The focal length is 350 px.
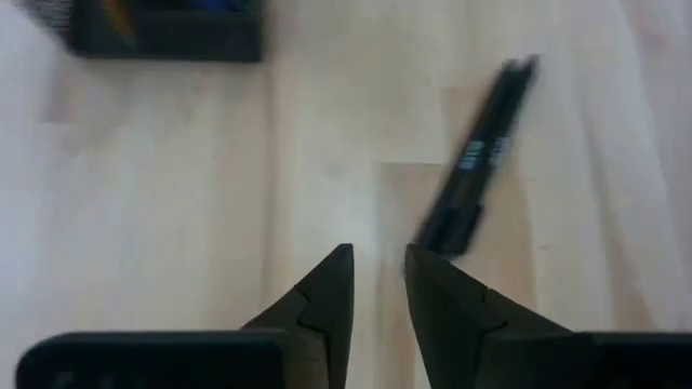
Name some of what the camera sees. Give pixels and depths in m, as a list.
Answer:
- pen (475, 162): 0.193 m

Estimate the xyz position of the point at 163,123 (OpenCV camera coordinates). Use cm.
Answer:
(-10.0, -4.0, 18.8)

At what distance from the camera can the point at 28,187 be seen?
6.85 inches

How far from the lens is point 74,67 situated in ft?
0.624

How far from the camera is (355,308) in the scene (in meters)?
0.177

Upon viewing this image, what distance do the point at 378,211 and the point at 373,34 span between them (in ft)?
0.361

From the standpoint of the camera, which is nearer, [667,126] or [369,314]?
[369,314]

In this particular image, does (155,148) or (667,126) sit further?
(667,126)

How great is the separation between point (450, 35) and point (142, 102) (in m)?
0.185

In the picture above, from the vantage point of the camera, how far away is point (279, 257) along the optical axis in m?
0.178

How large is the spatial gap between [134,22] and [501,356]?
0.697ft

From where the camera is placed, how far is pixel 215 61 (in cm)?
19.7

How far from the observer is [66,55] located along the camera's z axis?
0.628 feet

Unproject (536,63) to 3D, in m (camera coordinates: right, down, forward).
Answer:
(0.119, -0.086, 0.219)

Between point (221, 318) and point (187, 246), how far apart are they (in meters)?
0.039

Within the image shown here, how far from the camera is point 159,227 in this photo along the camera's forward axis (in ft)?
0.578

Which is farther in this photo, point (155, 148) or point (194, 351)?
point (155, 148)

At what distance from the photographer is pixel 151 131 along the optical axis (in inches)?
7.35
